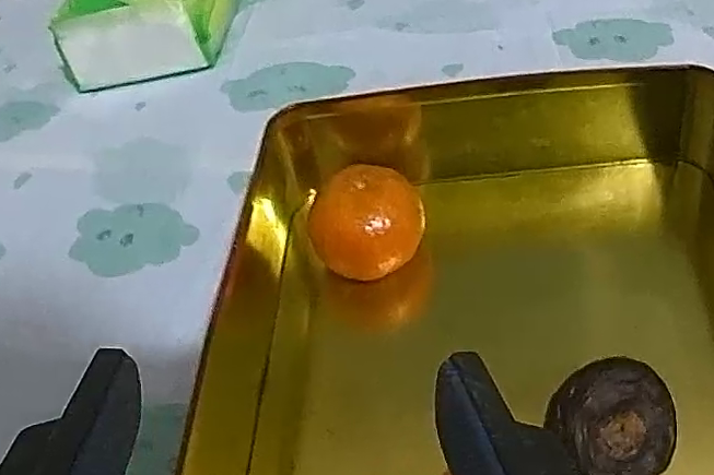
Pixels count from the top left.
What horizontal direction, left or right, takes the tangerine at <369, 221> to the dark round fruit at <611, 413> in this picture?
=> right
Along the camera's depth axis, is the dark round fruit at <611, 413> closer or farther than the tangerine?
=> closer
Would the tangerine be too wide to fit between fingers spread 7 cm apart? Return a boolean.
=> false
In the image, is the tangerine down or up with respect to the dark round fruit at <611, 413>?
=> up
